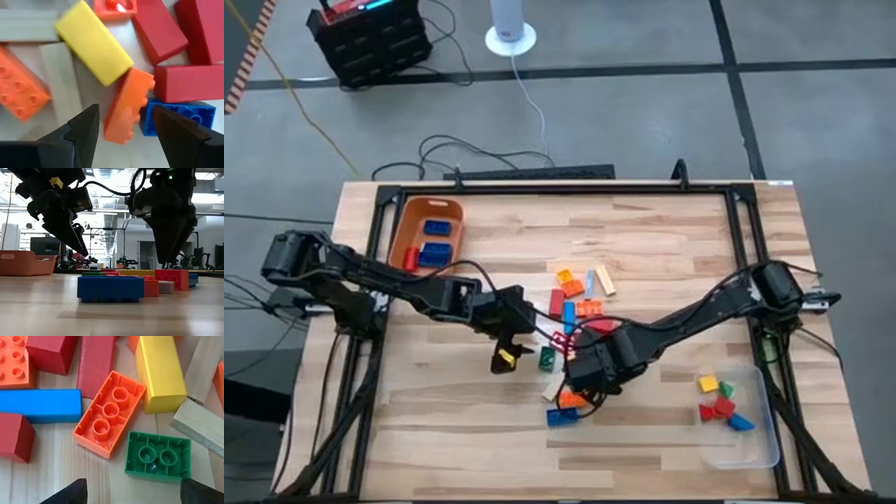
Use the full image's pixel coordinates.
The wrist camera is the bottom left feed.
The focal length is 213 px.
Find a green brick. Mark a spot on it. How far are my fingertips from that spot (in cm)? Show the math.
Where the fingertips would meet: pixel (133, 489), depth ~ 11.0 cm
Green brick: pixel (158, 455), depth ~ 15.9 cm
Ahead = object depth - fingertip depth = 15.9 - 11.0 = 4.9 cm
Right of the fingertips ~ 2.3 cm
Down from the fingertips ~ -1.6 cm
Straight-line distance = sqrt(ahead**2 + right**2 + down**2) = sqrt(4.9**2 + 2.3**2 + (-1.6)**2) = 5.6 cm
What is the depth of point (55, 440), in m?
0.176
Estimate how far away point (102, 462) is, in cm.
17.4
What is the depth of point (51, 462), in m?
0.170
